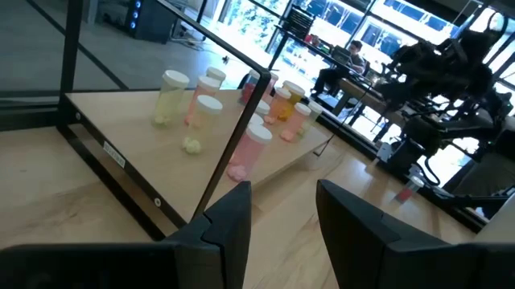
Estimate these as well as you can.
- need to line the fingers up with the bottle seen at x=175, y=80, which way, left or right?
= left
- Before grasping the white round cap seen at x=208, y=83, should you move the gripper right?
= no
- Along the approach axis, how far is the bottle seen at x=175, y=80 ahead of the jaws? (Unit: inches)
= 7.6
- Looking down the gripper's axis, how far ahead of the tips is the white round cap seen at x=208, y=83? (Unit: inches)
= 8.6
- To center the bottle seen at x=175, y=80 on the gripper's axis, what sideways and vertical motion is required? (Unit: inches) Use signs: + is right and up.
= -4.0, 1.1
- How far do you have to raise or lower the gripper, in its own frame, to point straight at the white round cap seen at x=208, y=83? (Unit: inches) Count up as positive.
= 0.8
